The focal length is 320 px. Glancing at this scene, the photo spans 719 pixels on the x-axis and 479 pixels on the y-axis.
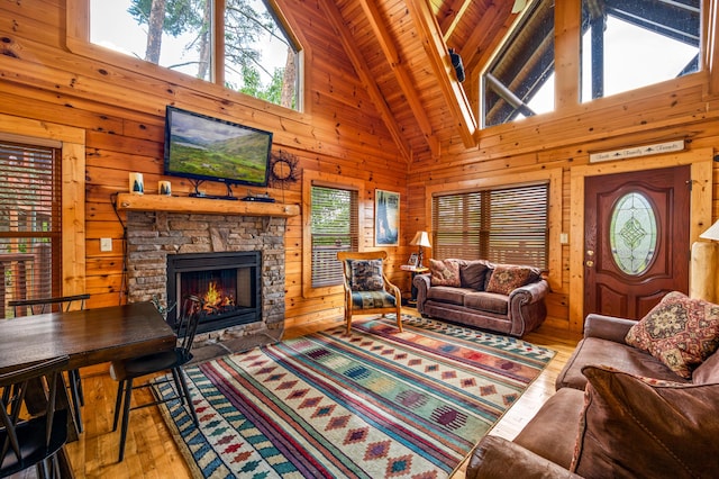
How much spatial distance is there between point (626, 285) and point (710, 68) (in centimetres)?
233

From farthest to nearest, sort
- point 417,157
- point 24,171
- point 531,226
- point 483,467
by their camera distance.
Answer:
point 417,157 > point 531,226 > point 24,171 > point 483,467

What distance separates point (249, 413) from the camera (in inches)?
87.3

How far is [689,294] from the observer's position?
321cm

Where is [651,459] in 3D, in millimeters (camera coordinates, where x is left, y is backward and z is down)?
(-697, -760, 525)

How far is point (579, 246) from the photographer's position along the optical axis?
4012 mm

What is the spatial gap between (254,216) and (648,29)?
5.03m

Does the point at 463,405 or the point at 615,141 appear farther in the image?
the point at 615,141

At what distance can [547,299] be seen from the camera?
14.2 feet

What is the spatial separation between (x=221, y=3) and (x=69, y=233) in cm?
298

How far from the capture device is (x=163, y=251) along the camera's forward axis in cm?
318

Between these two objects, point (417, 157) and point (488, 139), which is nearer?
point (488, 139)

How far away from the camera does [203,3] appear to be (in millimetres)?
3631

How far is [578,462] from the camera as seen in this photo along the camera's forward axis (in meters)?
0.88

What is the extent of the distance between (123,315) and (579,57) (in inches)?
218

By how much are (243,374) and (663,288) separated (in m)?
4.41

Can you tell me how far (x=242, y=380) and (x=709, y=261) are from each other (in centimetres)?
444

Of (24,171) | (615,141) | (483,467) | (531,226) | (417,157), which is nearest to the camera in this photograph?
(483,467)

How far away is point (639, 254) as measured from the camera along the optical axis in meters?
3.59

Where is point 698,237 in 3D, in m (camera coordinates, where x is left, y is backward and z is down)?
(-3.45, -3.24, -0.02)

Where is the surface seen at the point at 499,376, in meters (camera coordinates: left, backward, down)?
(-1.22, -2.78, 1.19)

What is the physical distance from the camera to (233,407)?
2.29m
